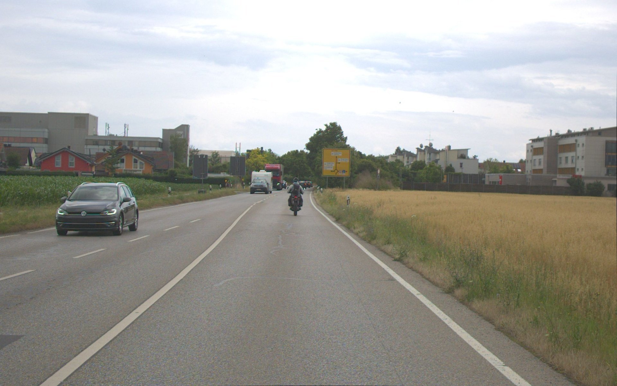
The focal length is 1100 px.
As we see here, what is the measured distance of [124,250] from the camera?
24704mm

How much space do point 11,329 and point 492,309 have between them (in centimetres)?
572

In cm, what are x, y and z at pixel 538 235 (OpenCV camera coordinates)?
(442, 88, 2096)

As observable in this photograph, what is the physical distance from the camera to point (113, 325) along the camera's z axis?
462 inches

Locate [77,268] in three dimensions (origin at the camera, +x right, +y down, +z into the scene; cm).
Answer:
(-401, 138, 1925)

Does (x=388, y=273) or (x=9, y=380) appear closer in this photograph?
(x=9, y=380)

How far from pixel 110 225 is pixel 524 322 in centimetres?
2017

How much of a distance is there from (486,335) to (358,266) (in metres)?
9.65

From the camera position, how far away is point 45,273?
1843 cm

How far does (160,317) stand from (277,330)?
171 cm

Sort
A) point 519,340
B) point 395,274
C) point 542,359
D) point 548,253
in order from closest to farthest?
point 542,359
point 519,340
point 548,253
point 395,274

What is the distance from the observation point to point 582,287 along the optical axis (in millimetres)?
13206

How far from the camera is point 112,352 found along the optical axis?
10.0m

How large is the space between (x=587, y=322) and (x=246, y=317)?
3844 mm

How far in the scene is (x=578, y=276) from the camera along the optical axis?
47.9ft

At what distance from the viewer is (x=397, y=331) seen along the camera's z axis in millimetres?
11951

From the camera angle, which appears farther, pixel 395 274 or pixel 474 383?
pixel 395 274

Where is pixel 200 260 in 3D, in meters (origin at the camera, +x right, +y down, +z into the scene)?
(-2.11, 1.41, 21.87)

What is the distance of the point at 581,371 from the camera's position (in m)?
8.91

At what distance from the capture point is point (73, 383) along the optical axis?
8.40 meters

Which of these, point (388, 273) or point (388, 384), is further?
point (388, 273)

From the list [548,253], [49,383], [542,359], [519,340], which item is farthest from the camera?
[548,253]

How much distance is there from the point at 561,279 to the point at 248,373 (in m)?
7.29
